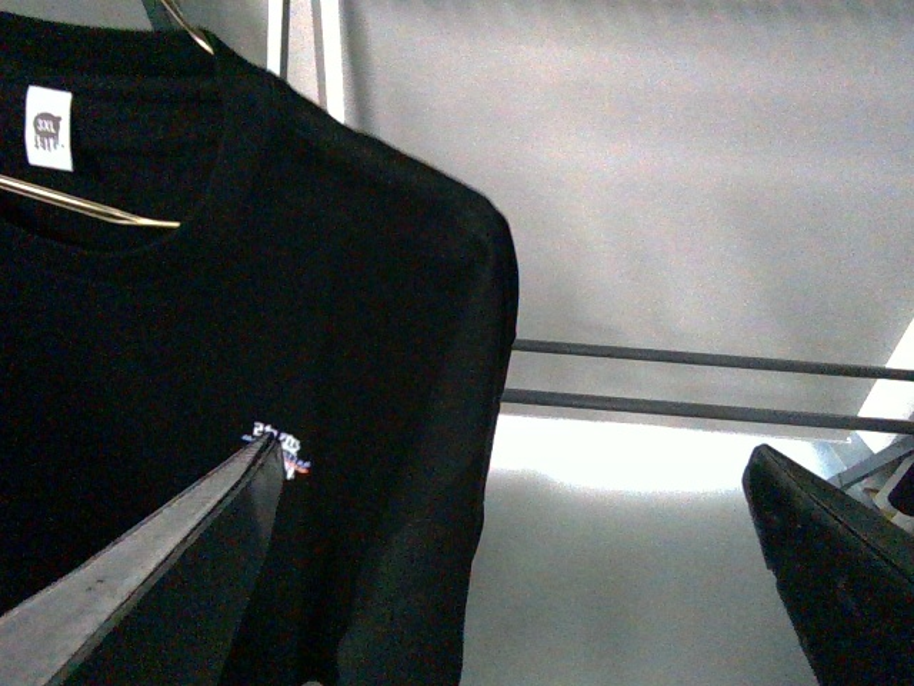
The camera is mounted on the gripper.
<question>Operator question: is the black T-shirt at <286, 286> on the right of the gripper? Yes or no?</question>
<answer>No.</answer>
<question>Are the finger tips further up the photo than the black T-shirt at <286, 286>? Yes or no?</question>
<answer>No.</answer>
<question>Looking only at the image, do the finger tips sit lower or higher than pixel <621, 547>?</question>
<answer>Higher.</answer>
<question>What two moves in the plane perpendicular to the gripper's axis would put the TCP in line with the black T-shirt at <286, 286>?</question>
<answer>Left by 86 millimetres, then down by 35 millimetres.</answer>
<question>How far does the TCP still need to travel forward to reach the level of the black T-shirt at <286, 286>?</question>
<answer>156 millimetres.</answer>
